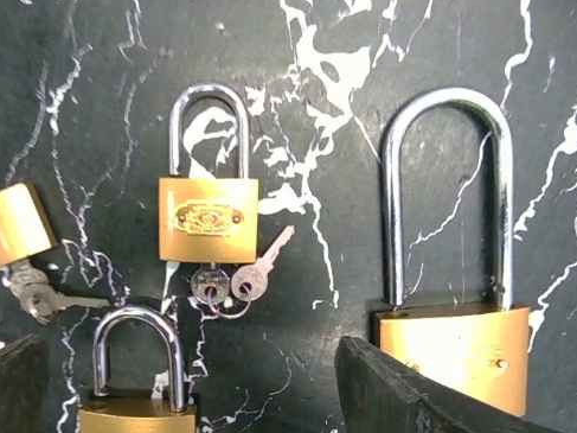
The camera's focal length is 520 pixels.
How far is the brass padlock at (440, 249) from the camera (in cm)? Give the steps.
True span ≈ 4.6 cm
Edge pixels: (388, 247), (512, 253)
Span in pixels = √((512 - 388)² + (253 - 247)²) = 124 px
Distance = focal length · true span / span in pixels = 520 · 4.6 / 124 = 19.3 cm
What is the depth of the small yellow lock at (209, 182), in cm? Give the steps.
True span ≈ 6.6 cm
Edge pixels: (209, 83), (209, 262)
Span in pixels = 262 - 83 = 179 px
Distance = focal length · true span / span in pixels = 520 · 6.6 / 179 = 19.2 cm
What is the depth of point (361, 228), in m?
0.20
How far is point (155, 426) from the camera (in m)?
0.20
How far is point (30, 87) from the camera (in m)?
0.19
